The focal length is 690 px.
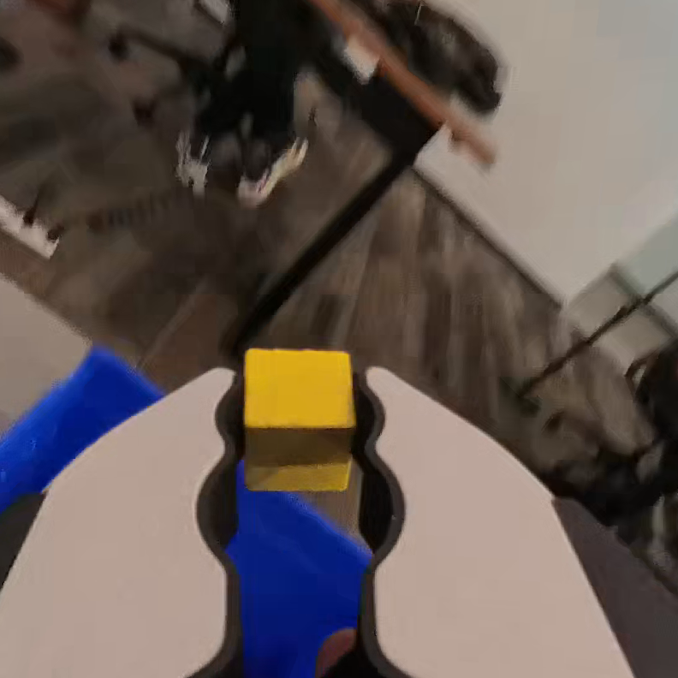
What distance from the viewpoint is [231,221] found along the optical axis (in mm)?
2404

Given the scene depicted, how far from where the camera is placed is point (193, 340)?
180.4 cm

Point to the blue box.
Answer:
(15, 490)

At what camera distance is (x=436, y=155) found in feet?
14.514

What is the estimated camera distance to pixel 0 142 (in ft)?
5.906

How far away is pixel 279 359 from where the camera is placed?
0.128 m

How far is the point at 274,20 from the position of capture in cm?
140.8
